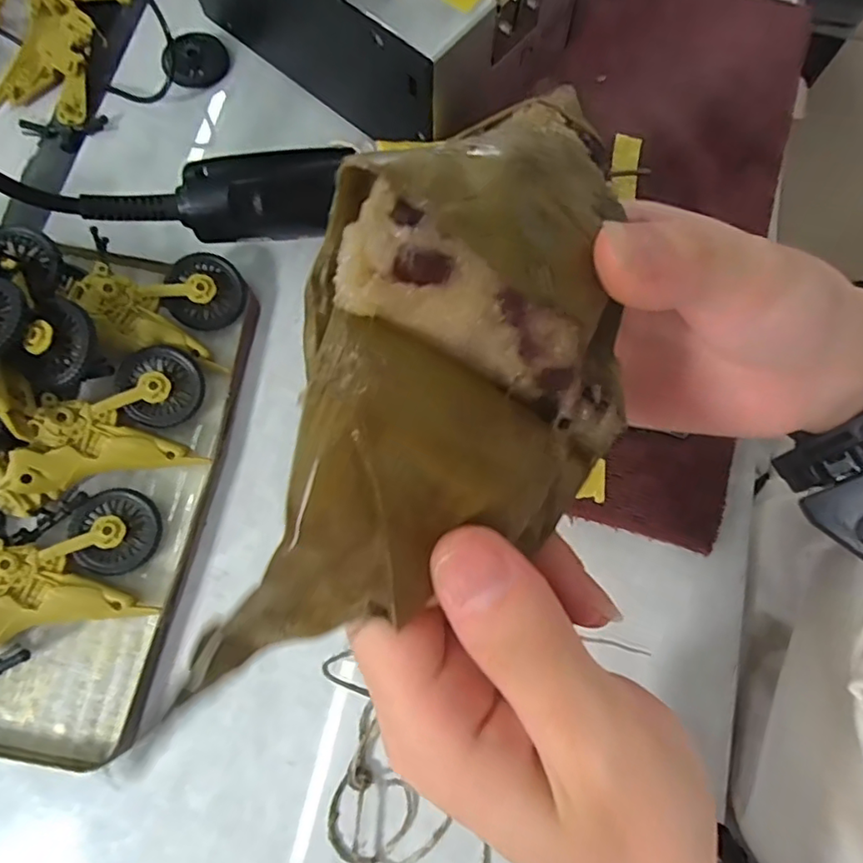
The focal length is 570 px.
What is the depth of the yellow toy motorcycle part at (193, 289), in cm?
28.7
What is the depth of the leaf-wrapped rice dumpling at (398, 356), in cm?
13.1
